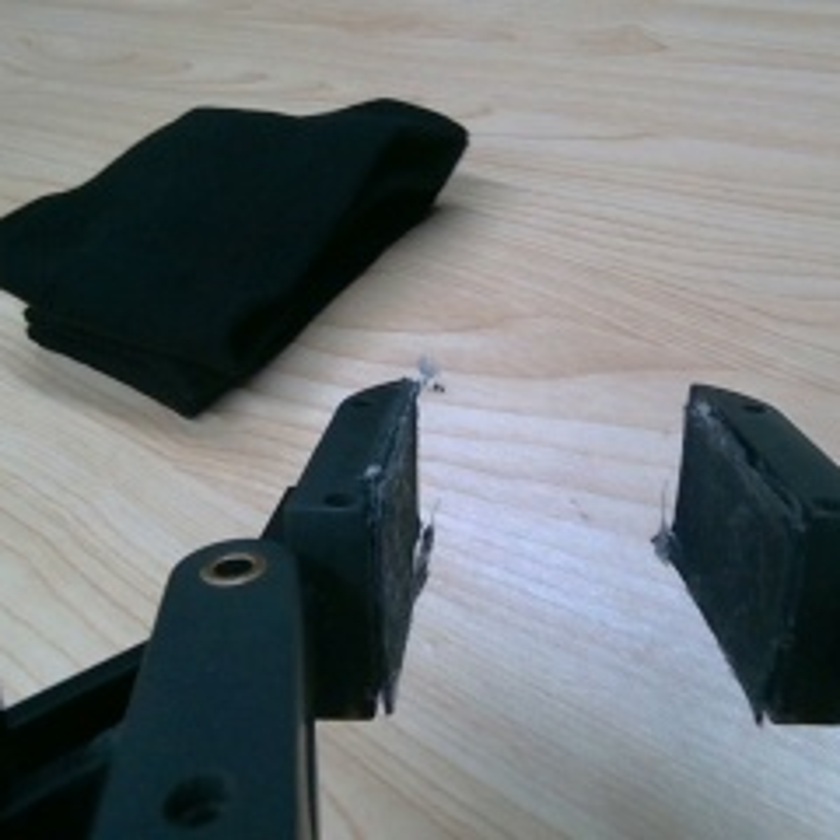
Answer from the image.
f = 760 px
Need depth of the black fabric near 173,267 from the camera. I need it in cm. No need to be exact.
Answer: ~20 centimetres
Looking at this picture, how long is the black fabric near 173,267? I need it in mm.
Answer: ~128 millimetres
